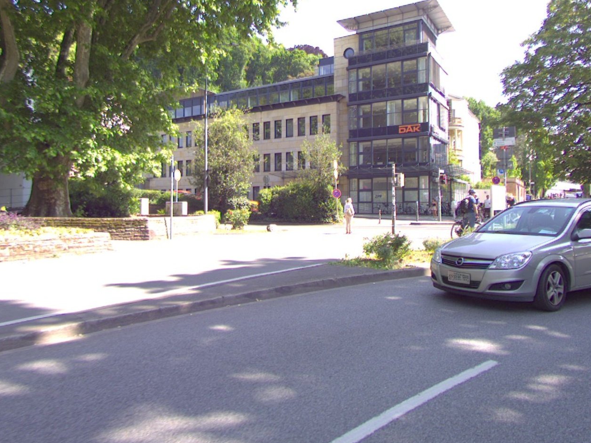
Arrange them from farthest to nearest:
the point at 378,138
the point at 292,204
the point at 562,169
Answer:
1. the point at 562,169
2. the point at 378,138
3. the point at 292,204

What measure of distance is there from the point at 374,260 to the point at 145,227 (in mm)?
8663

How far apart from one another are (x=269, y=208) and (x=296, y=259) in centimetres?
2376

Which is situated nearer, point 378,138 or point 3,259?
point 3,259

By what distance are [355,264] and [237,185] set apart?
85.9ft

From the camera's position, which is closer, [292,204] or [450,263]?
[450,263]

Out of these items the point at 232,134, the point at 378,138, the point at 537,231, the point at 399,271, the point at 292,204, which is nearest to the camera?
the point at 537,231

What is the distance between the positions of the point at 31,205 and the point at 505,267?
1981cm

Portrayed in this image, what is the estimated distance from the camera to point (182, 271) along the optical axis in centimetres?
887

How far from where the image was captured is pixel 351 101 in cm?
4364

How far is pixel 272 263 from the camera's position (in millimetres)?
9882

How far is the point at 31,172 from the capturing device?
20157 mm

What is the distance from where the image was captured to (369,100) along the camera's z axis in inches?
1691

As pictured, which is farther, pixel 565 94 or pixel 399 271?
pixel 565 94

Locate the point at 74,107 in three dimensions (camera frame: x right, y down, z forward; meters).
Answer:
(-9.21, -4.61, 18.65)

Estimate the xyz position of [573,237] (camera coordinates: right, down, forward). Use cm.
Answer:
(387, 20, 702)

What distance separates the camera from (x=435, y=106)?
138 feet

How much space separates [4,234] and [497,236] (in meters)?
9.95

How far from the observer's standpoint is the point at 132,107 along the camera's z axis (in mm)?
21239

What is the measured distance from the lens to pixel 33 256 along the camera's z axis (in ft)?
34.1

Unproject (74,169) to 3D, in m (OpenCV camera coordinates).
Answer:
(-9.28, -2.07, 18.85)

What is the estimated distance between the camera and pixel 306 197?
32.6 meters

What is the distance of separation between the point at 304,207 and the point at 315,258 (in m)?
21.9
